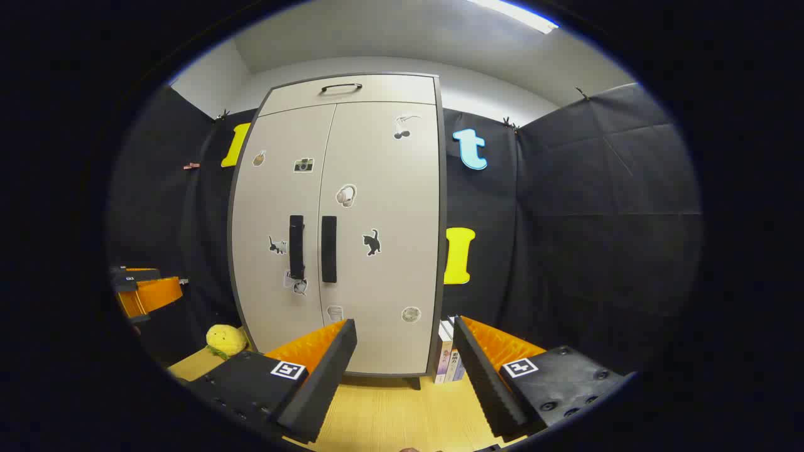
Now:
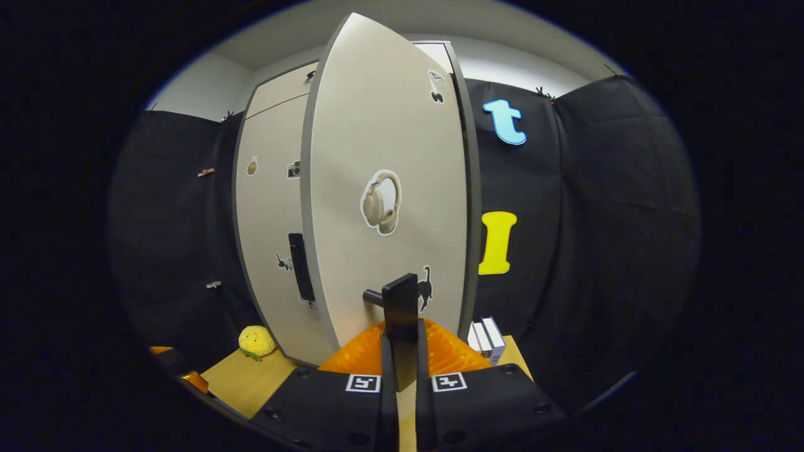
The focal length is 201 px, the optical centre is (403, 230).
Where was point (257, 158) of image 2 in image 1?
[265, 152]
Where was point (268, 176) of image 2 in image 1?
[275, 168]
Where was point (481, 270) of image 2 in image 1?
[445, 279]
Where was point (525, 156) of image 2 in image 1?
[485, 180]
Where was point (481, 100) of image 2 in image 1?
[452, 129]
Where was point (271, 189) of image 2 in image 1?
[276, 179]
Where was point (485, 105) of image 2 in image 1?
[454, 134]
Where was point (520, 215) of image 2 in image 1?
[478, 231]
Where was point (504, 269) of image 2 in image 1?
[465, 280]
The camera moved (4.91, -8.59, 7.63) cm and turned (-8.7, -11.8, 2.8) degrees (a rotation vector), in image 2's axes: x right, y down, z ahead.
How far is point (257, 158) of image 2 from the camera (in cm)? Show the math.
In image 1: (265, 152)
Lens distortion: too large to triangulate
Depth by eye ≈ 32.8 cm
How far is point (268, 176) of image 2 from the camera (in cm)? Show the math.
In image 1: (275, 168)
Lens distortion: too large to triangulate
Depth by eye ≈ 33.2 cm
